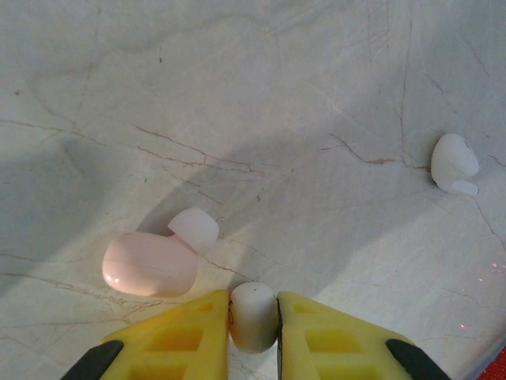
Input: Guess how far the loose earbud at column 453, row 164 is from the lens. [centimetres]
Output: 10.4 centimetres
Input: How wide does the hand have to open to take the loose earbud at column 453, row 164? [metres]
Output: 0.015 metres
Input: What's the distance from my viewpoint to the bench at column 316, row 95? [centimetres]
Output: 8.5 centimetres
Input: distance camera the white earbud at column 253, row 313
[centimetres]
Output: 8.2 centimetres
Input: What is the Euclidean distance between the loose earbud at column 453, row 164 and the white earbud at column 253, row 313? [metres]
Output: 0.083 metres
